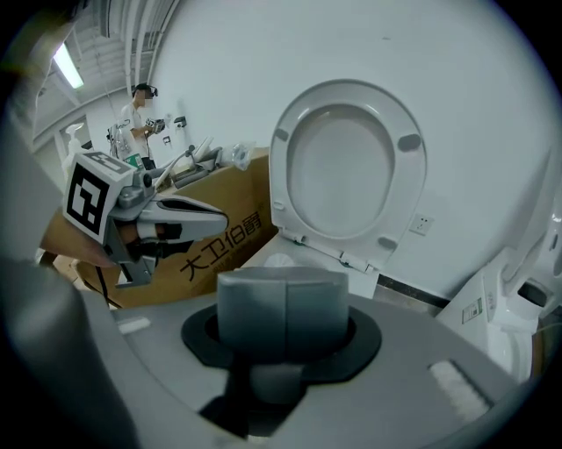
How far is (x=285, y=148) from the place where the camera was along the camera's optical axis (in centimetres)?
29.8

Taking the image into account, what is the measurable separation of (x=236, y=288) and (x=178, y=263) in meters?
0.40

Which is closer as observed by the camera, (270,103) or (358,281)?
(358,281)

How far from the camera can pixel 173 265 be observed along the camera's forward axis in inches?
11.95

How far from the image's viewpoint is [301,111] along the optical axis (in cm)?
23.6

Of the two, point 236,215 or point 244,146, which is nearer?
point 244,146

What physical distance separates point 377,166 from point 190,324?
0.31m

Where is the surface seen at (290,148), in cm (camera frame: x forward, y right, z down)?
(29.7, 1.7, -17.6)

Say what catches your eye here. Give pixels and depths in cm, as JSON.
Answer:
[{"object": "raised seat", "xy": [352, 161], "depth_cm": 23.6}]

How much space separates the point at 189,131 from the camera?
40.74 inches

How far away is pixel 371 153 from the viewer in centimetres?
20.6

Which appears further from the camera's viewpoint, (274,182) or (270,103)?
(270,103)

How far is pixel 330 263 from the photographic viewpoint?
0.37m

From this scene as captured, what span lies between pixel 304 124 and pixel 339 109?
8.3 centimetres

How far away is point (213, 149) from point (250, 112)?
0.33 metres

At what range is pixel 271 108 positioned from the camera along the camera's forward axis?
1.593 ft

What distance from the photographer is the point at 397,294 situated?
1.819ft

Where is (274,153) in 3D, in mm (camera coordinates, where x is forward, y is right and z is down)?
(327, -23, -181)
